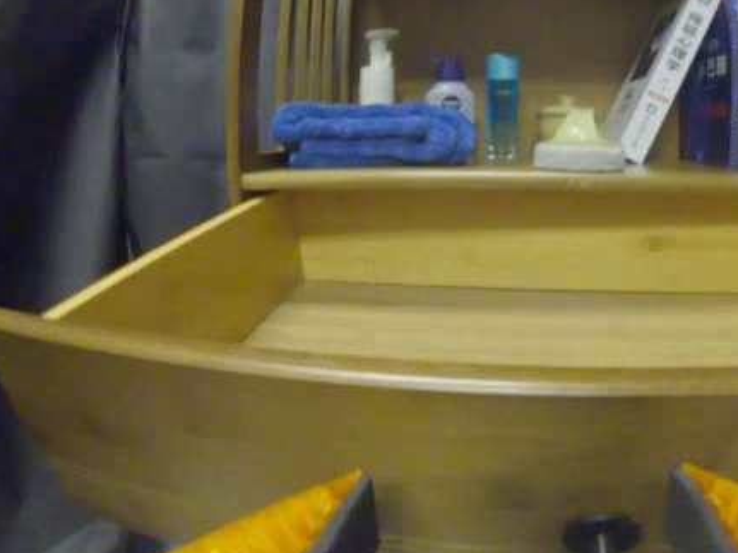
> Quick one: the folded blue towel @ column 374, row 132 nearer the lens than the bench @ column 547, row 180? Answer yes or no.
No.
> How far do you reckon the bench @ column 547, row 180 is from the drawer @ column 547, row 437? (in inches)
~12.2 in.
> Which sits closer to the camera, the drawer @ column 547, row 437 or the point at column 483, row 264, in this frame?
The drawer @ column 547, row 437.
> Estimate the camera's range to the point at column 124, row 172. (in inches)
~32.0 in.
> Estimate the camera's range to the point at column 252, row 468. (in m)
~0.167 m.
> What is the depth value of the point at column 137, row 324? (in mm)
~285 mm.
